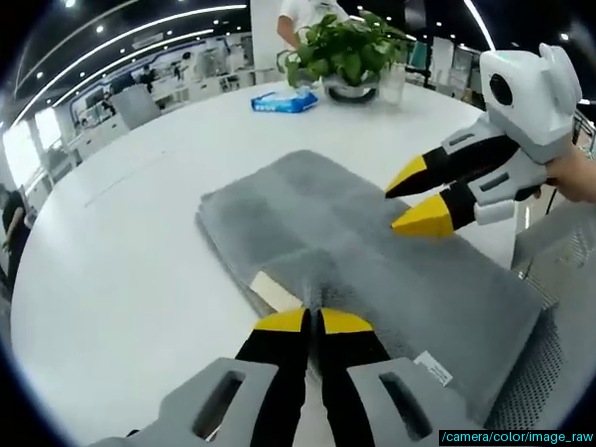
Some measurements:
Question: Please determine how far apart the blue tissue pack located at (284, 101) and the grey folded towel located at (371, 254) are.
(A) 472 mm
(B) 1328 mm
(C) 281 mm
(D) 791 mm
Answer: (A) 472 mm

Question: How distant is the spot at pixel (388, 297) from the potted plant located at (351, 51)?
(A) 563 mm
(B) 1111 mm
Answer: (A) 563 mm

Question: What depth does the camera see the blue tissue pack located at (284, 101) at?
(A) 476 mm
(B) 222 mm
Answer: (A) 476 mm

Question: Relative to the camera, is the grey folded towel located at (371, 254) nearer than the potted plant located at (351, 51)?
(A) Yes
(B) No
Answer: (A) Yes

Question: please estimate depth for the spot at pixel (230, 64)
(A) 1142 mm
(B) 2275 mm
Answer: (B) 2275 mm

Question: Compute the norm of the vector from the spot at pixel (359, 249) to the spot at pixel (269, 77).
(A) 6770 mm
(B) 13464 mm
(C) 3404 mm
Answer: (C) 3404 mm

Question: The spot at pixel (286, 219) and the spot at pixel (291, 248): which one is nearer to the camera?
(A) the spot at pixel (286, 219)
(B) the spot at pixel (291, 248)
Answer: (B) the spot at pixel (291, 248)

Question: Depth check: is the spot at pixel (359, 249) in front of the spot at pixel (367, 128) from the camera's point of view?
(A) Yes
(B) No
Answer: (A) Yes

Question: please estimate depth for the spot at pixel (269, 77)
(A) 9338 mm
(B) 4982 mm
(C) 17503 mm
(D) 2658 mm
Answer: (D) 2658 mm

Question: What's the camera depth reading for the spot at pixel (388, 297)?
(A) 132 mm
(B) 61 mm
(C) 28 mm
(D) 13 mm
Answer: (A) 132 mm

